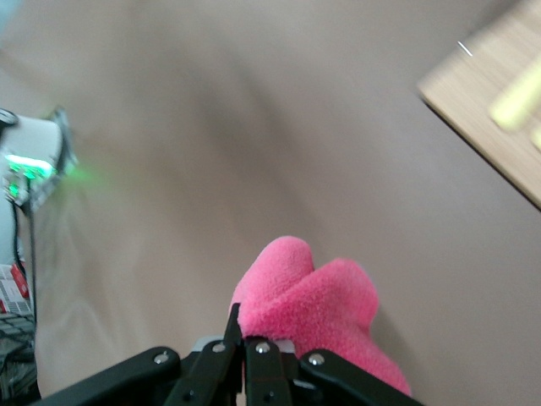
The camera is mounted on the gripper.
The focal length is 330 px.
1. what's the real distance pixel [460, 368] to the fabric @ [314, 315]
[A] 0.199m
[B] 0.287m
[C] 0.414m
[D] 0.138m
B
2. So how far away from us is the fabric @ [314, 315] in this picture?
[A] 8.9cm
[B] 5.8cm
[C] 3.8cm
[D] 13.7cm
D
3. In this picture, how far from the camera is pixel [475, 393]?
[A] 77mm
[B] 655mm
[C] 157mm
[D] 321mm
D
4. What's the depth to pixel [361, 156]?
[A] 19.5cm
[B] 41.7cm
B
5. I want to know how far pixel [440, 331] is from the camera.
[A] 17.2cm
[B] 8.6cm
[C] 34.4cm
C
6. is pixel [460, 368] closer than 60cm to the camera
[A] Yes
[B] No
A
